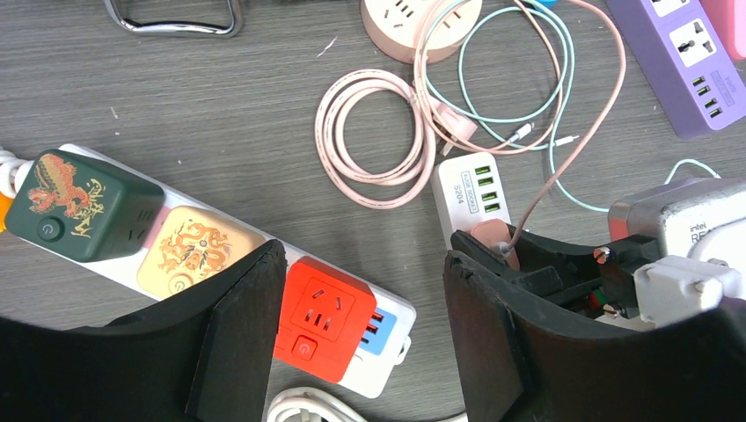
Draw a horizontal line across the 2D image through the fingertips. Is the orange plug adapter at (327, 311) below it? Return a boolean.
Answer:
True.
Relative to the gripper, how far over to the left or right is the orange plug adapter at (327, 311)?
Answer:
Left by 2.5 cm.
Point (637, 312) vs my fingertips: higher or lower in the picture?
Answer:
Lower.
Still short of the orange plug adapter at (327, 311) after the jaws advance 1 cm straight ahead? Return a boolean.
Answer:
True
